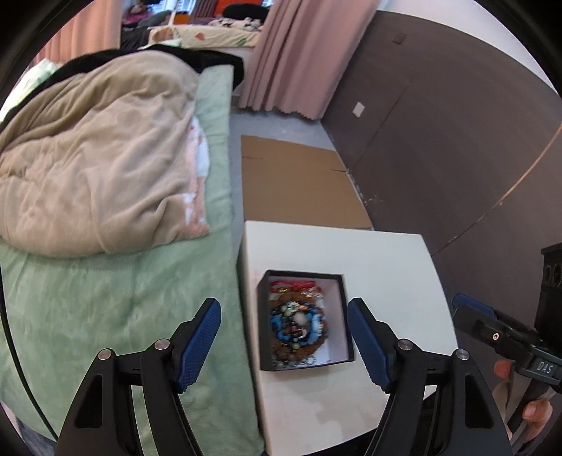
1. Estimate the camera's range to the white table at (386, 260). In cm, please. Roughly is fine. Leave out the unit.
40
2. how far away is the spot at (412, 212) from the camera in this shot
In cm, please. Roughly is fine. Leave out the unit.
86
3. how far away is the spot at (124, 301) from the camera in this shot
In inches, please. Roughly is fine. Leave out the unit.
9
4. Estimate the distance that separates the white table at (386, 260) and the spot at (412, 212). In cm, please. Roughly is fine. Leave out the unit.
63
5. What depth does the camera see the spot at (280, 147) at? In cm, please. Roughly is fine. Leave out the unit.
127
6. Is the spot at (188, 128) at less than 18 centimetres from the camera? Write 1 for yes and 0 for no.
0
